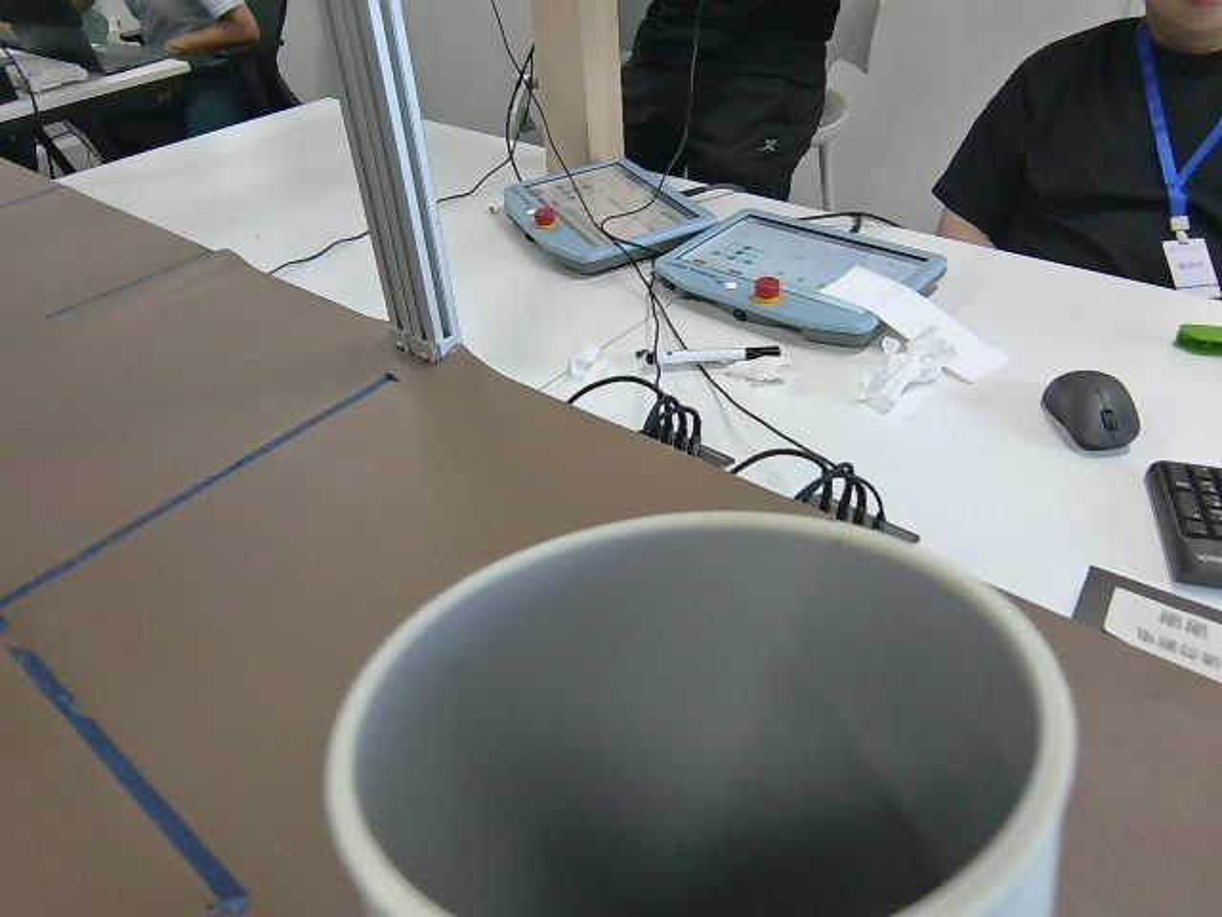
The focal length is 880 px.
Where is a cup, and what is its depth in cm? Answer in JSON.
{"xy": [707, 715], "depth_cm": 14.2}
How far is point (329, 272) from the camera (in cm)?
120.1
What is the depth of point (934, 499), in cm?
75.9
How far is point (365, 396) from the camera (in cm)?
74.9
